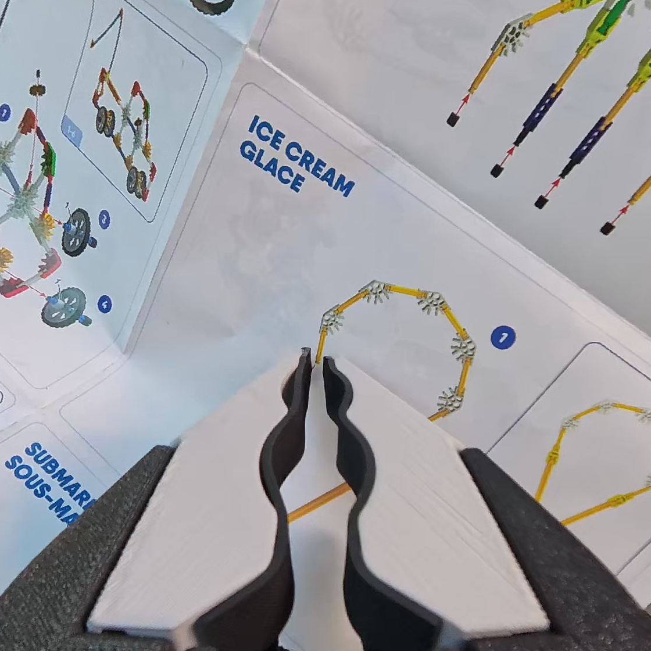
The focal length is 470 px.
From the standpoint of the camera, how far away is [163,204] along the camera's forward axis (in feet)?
0.57

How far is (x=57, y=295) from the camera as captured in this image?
0.642 ft

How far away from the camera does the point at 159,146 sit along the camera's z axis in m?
0.17

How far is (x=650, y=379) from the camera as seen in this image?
0.424ft

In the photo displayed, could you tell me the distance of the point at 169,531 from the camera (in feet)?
0.24

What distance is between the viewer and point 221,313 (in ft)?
0.55

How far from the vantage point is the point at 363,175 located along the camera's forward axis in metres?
0.15

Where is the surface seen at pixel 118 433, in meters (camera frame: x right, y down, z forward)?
(-0.078, 0.042, 0.171)

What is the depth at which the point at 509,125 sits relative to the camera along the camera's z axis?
0.14 m

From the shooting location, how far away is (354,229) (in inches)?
5.94
